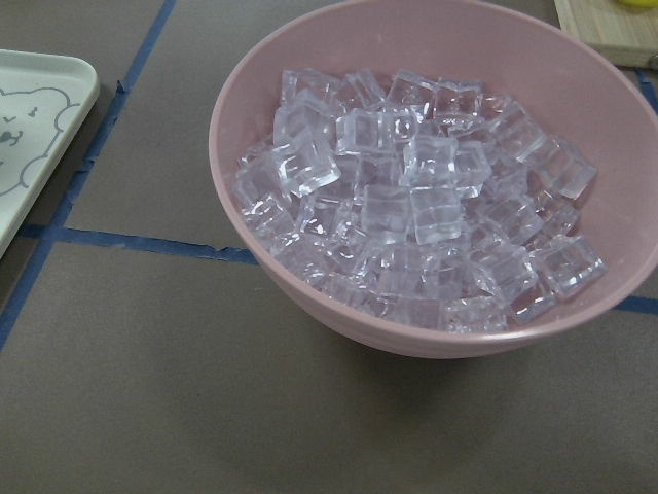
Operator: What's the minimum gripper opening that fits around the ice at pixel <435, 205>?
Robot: I'd estimate 2.2 centimeters.
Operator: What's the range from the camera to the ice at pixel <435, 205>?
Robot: The ice at pixel <435, 205> sits about 22.3 centimeters away.
